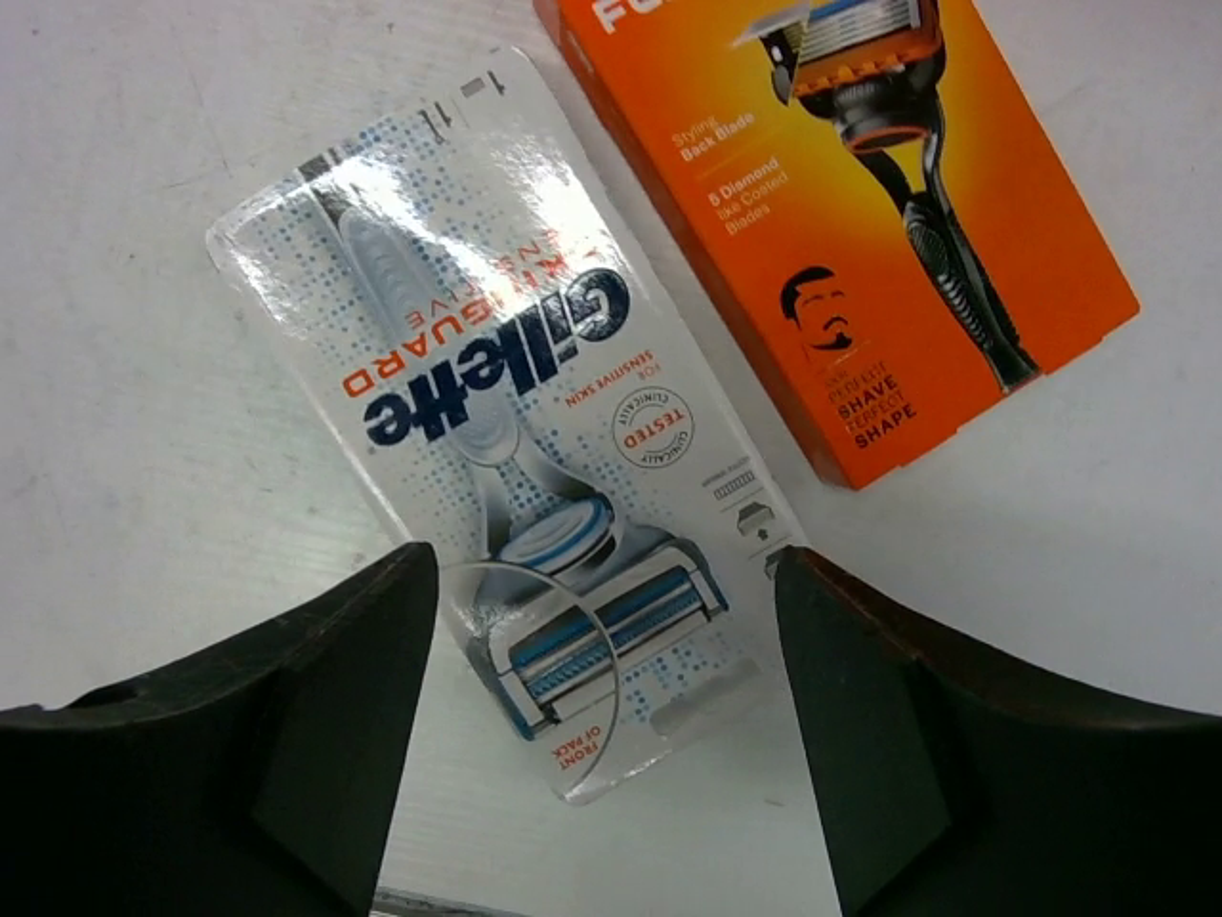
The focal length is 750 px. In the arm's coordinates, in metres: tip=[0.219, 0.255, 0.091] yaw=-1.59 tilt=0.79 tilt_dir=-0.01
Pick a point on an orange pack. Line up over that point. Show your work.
Orange pack: at (846, 161)
Spot straight below the gripper: (597, 502)
Gap right in the picture ≈ 0.069 m
Gap up in the picture ≈ 0.096 m
Picture right, in the arm's axes = (cos(yaw), sin(yaw)) = (cos(-1.59), sin(-1.59)) = (-0.019, -1.000)
Picture up, in the arm's axes = (-sin(yaw), cos(yaw)) = (1.000, -0.019)
Move = gap right × picture right + gap up × picture up = 0.069 × (-0.019, -1.000) + 0.096 × (1.000, -0.019) = (0.095, -0.071) m
Target = tip + move = (0.219, 0.255) + (0.095, -0.071) = (0.314, 0.184) m
Distance to move = √(0.095² + (-0.071)²) = 0.119 m
Lined up before the move (within 0.02 m)? 0.119 ≥ 0.02, so no
